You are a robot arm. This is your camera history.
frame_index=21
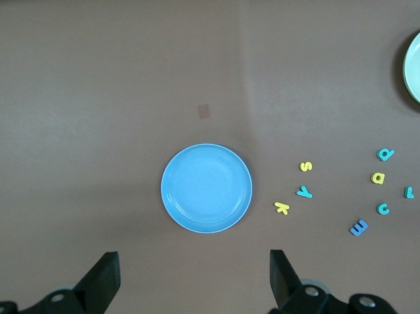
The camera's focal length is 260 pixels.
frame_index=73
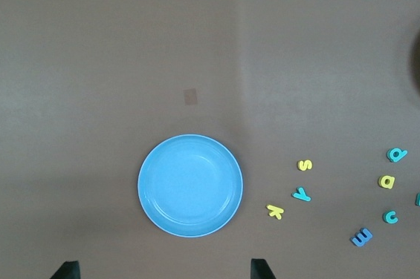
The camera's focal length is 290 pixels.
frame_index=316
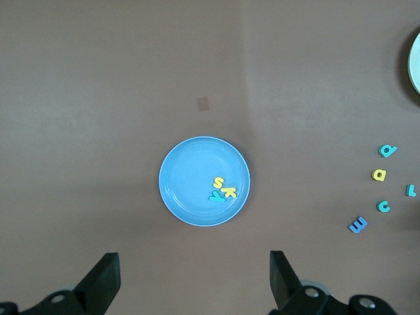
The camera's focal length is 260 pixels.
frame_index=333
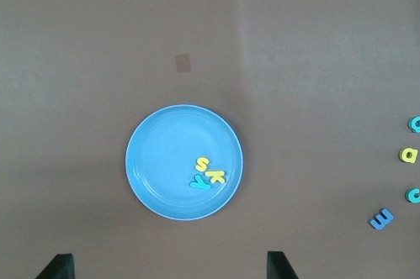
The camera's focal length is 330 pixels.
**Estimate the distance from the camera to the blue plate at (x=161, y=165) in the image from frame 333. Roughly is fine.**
~0.57 m.

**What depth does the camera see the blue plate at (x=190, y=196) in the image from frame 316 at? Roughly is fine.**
~0.57 m.

